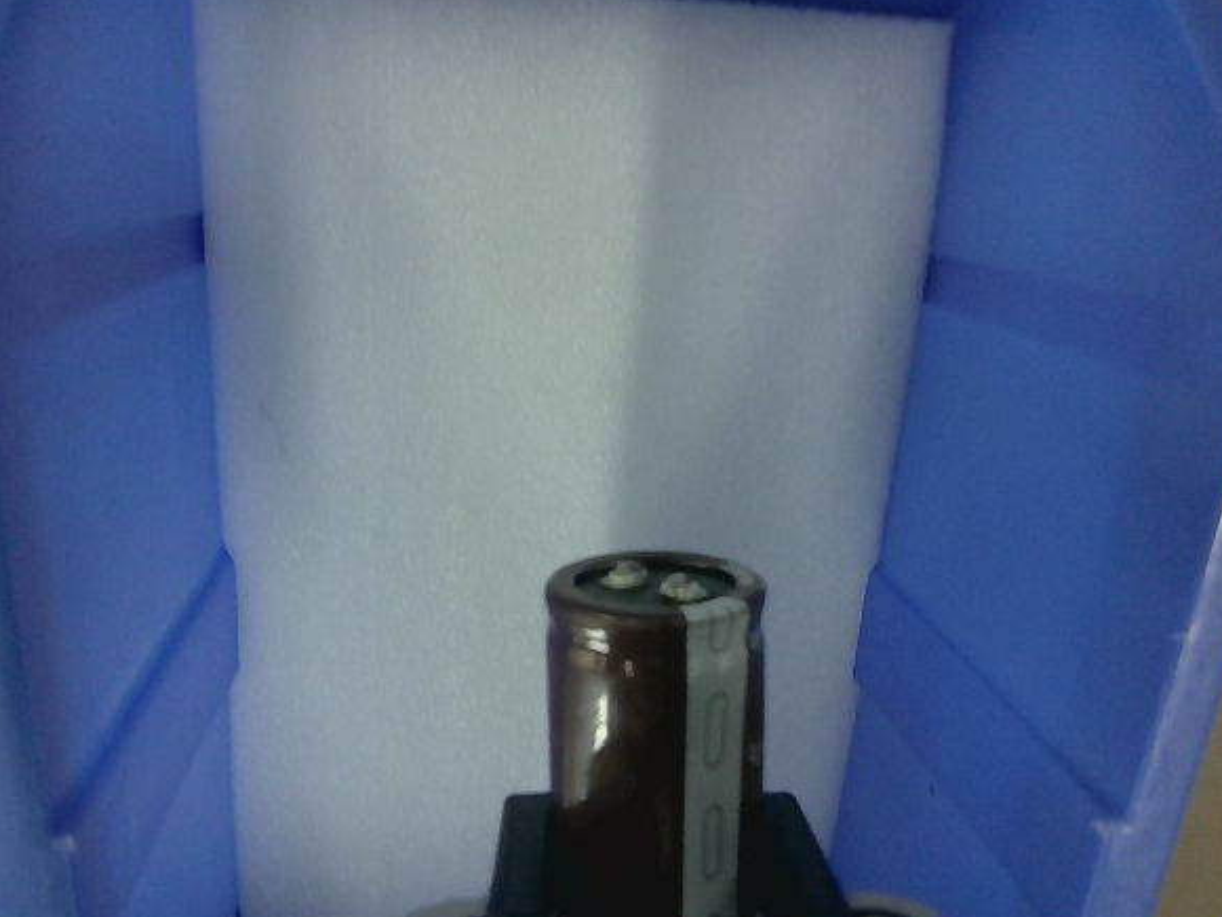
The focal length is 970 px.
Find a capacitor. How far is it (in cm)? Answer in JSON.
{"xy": [652, 631], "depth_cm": 13.0}
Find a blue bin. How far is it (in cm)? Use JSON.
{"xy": [1056, 597], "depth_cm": 18.6}
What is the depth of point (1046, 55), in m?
0.189
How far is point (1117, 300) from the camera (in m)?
0.171
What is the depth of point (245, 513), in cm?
24.2
